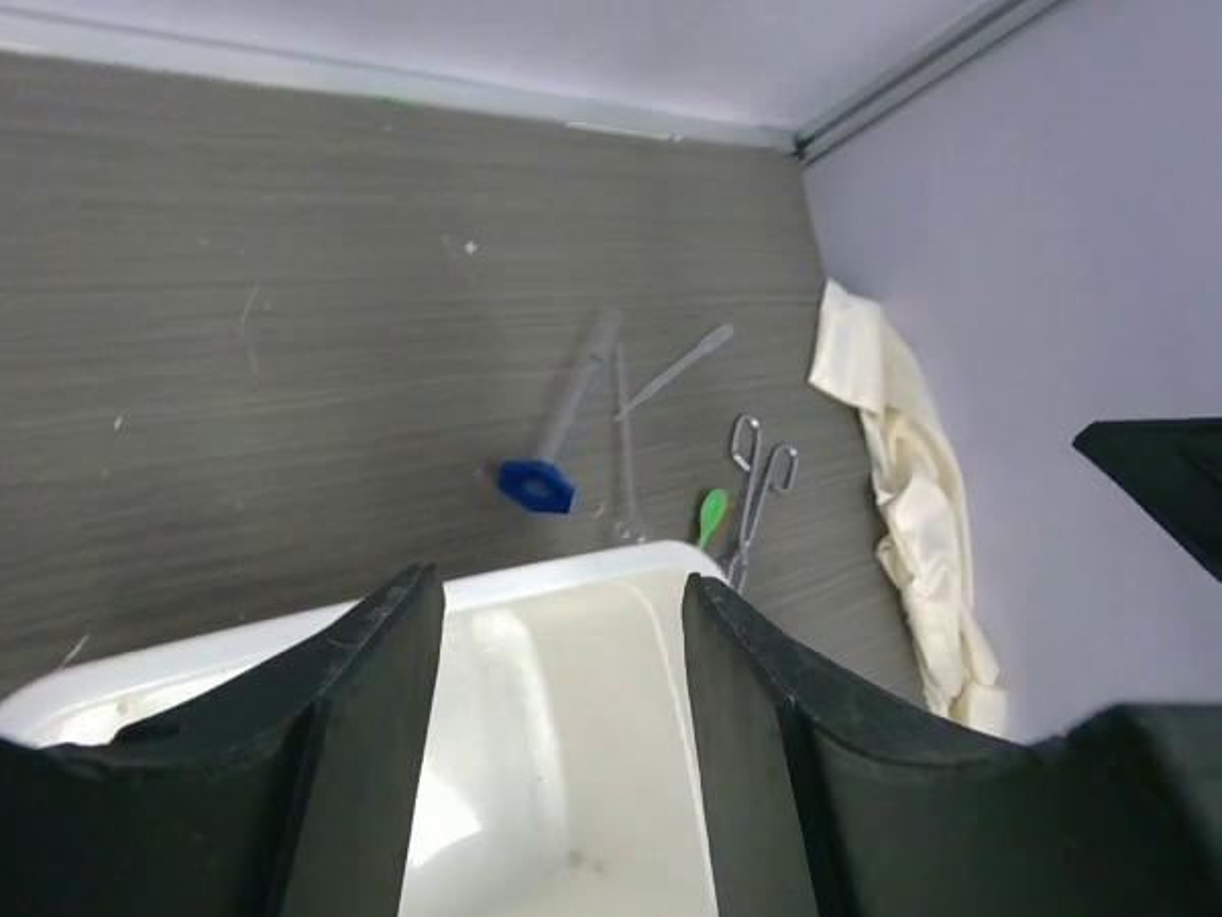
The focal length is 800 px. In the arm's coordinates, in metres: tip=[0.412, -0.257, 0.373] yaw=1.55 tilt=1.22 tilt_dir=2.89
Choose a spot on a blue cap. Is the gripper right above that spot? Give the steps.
Blue cap: pixel (532, 483)
Where the gripper would land: (216, 660)
Gap right in the picture ≈ 0.177 m
Gap up in the picture ≈ 0.123 m
Picture right, in the arm's axes = (cos(yaw), sin(yaw)) = (cos(1.55), sin(1.55)) = (0.021, 1.000)
Picture up, in the arm's axes = (-sin(yaw), cos(yaw)) = (-1.000, 0.021)
Move = gap right * picture right + gap up * picture up = 0.177 * (0.021, 1.000) + 0.123 * (-1.000, 0.021) = (-0.119, 0.180) m
Target = tip + move = (0.412, -0.257) + (-0.119, 0.180) = (0.293, -0.077) m
Distance to move = sqrt((-0.119)^2 + 0.180^2) = 0.216 m
Lined up (within 0.02 m)? 0.216 >= 0.02, so no
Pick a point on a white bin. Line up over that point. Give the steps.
White bin: pixel (532, 695)
Where the gripper would land: (216, 660)
Gap right in the picture ≈ 0.200 m
Gap up in the picture ≈ -0.014 m
Picture right, in the arm's axes = (cos(yaw), sin(yaw)) = (cos(1.55), sin(1.55)) = (0.021, 1.000)
Picture up, in the arm's axes = (-sin(yaw), cos(yaw)) = (-1.000, 0.021)
Move = gap right * picture right + gap up * picture up = 0.200 * (0.021, 1.000) + (-0.014) * (-1.000, 0.021) = (0.018, 0.200) m
Target = tip + move = (0.412, -0.257) + (0.018, 0.200) = (0.430, -0.057) m
Distance to move = sqrt(0.018^2 + 0.200^2) = 0.201 m
Lined up to begin with (within 0.02 m)? 0.201 >= 0.02, so no
